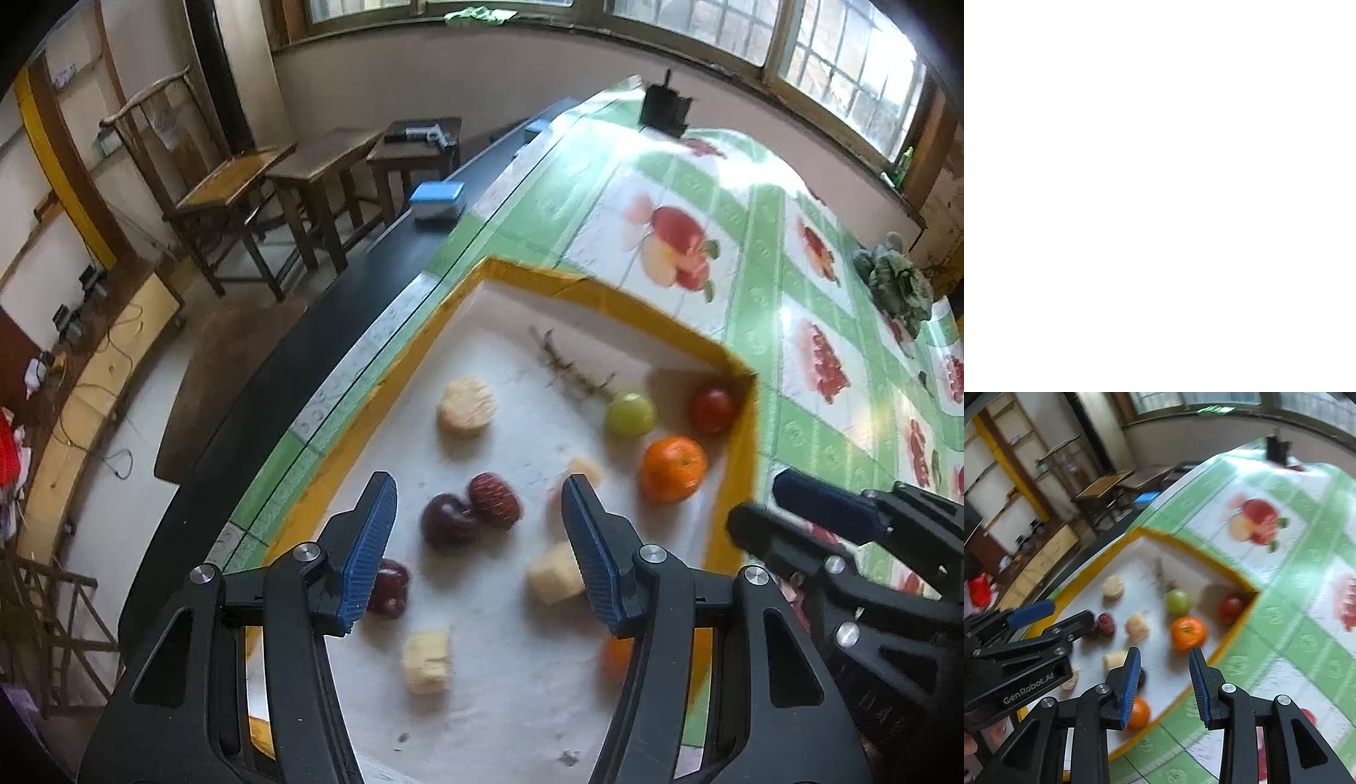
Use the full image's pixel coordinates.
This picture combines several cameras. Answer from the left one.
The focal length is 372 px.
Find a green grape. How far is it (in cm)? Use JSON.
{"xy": [630, 413], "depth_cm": 18.4}
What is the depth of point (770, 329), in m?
0.244
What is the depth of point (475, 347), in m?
0.219
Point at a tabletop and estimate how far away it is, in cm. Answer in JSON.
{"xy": [753, 229], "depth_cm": 27.3}
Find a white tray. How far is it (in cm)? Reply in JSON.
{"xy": [512, 314], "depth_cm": 22.9}
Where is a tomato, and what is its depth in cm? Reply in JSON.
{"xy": [713, 409], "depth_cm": 18.4}
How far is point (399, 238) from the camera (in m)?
0.279
